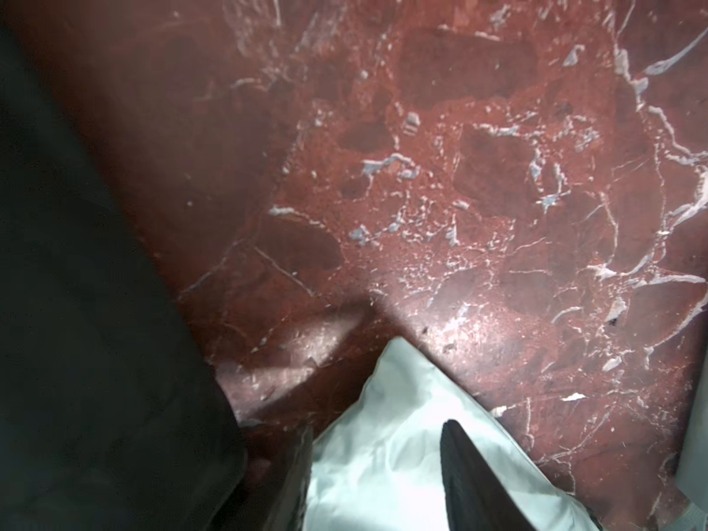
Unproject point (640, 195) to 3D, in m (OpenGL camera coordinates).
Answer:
(0.133, 0.030, -0.127)

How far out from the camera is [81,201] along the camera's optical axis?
2.92 inches

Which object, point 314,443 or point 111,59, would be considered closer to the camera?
point 111,59

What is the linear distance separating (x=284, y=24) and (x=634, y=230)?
16.7 cm

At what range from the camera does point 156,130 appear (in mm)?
88

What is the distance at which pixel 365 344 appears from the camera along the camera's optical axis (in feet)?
0.390

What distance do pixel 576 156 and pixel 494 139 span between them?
4.1 cm

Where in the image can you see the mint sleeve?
(395,404)

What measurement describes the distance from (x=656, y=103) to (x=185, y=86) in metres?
0.179

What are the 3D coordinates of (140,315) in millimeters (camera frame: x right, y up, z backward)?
(-53, -12, -78)

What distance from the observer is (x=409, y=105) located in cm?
9.8

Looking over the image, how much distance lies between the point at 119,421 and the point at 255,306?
0.044 metres

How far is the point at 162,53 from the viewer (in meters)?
0.084

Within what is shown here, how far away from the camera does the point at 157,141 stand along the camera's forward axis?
0.291 ft

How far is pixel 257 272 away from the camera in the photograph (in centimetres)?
10.4

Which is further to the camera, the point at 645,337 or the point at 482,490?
the point at 645,337

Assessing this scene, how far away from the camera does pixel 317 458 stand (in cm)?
11.3

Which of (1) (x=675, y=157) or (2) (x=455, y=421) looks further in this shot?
(1) (x=675, y=157)
